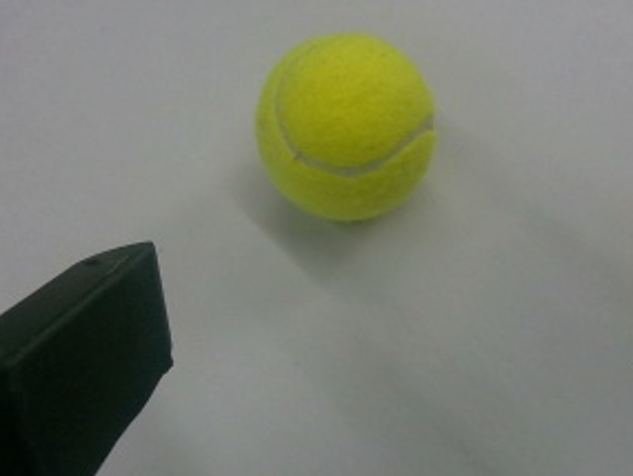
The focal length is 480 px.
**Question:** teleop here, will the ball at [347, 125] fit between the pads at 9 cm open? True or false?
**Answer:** True

